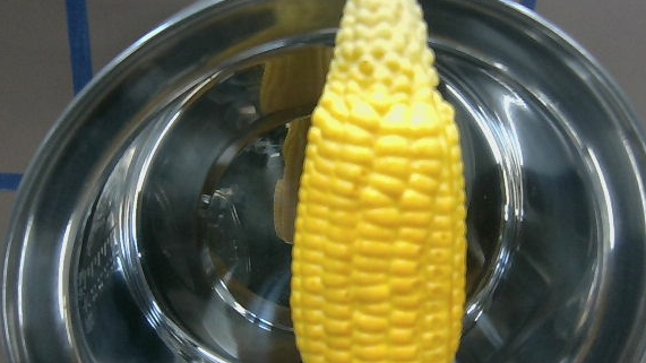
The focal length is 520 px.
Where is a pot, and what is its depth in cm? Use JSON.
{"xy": [144, 286], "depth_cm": 26.2}
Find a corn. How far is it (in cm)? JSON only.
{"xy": [378, 285], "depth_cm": 13.1}
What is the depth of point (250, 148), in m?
0.27
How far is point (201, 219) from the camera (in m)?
0.28
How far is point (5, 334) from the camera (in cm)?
17.4
